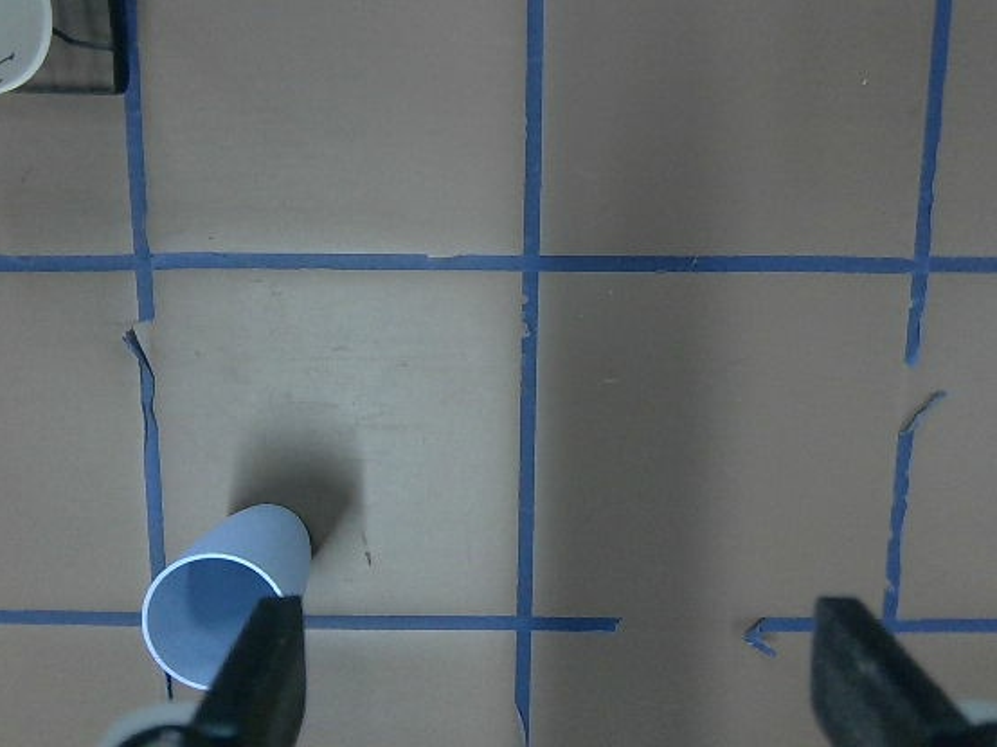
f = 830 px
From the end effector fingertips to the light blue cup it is 402 mm.
